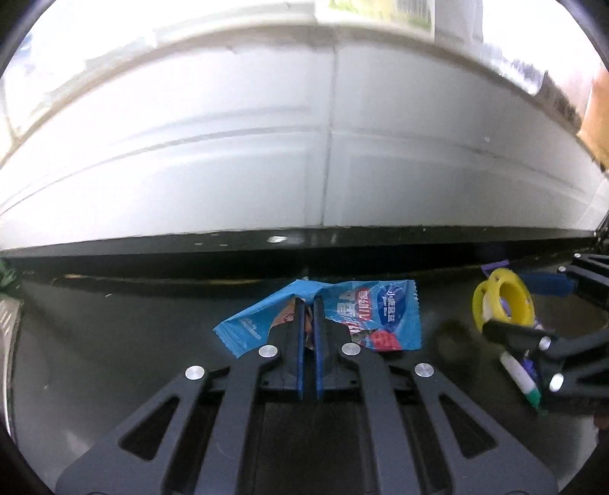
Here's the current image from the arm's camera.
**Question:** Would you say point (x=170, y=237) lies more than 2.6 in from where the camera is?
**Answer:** yes

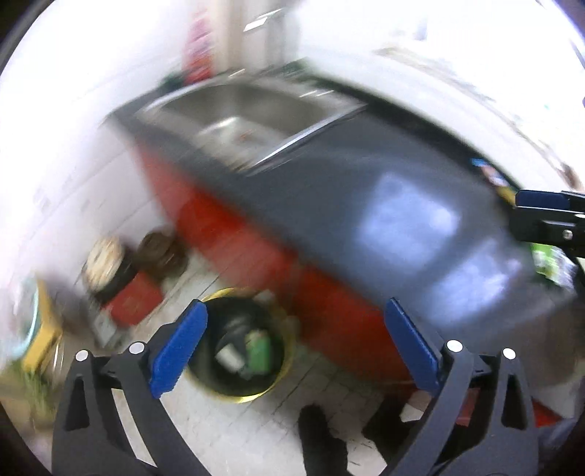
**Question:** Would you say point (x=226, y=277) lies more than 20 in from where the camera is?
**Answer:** yes

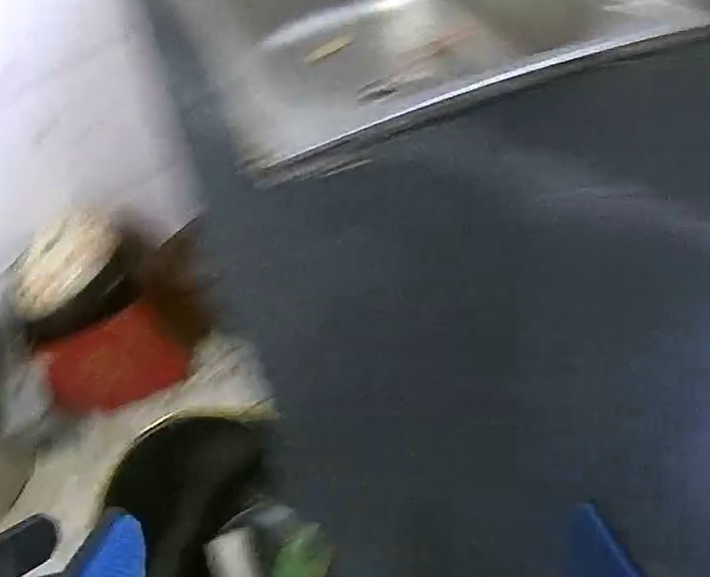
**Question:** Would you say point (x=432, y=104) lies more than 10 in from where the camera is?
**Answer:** yes

